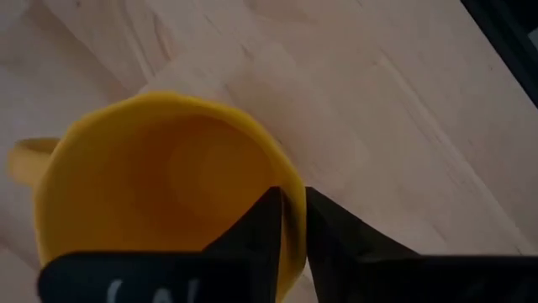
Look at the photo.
<question>Which side of the handle at (x=30, y=152) is its near side to the gripper, left or right, as the camera sees it?</question>
<answer>Right.</answer>
<question>If this photo were converted to a disparity image with closer points shown lighter, which would be darker, the yellow-orange mug at (x=193, y=177) or the handle at (x=30, y=152)?</question>
<answer>The yellow-orange mug.</answer>
<question>If you set aside whichever of the yellow-orange mug at (x=193, y=177) and the handle at (x=30, y=152) is farther from the camera, is the yellow-orange mug at (x=193, y=177) what remains?</question>
<answer>No.</answer>
<question>If the image were flipped only top to bottom, which side of the yellow-orange mug at (x=193, y=177) would the handle at (x=30, y=152) be on, left or right?</question>
<answer>Left.</answer>
